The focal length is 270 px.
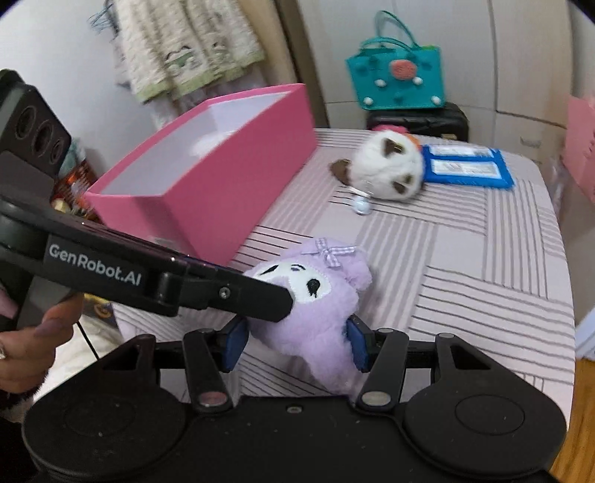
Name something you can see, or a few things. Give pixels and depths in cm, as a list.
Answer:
- blue packet (465, 171): 28.6 cm
- teal bag (394, 82): 71.4 cm

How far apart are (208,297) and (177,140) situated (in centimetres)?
41.1

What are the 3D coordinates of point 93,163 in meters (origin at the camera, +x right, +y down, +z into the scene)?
(-1.078, -0.507, 1.145)

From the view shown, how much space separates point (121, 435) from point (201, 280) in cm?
6.6

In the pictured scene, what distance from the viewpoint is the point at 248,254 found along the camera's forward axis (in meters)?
0.296

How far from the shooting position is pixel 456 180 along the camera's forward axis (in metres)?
0.290

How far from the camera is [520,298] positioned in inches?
7.06

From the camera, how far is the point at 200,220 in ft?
0.807

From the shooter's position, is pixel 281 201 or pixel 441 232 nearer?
pixel 441 232

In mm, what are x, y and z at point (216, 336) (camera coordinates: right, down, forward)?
(-31, 32, 105)

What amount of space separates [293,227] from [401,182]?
12.7 cm

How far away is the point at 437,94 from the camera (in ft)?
2.245

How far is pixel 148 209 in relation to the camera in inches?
8.71

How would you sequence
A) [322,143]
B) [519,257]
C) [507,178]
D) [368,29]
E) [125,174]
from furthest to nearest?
1. [368,29]
2. [322,143]
3. [125,174]
4. [507,178]
5. [519,257]

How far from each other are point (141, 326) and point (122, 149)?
1450mm

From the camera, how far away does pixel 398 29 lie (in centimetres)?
67.8

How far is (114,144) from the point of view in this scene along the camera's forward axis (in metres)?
1.217

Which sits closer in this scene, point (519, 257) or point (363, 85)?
point (519, 257)
